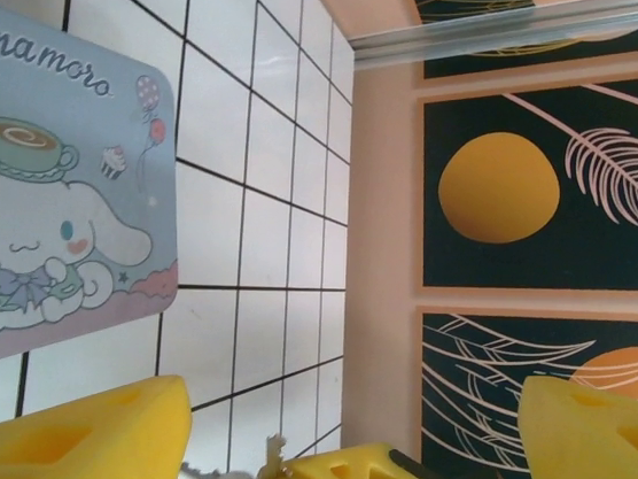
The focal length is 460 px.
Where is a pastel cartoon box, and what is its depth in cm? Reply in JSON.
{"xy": [80, 210], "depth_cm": 19.4}
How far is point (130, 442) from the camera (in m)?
0.07
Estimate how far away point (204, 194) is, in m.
0.39
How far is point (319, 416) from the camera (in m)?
0.61
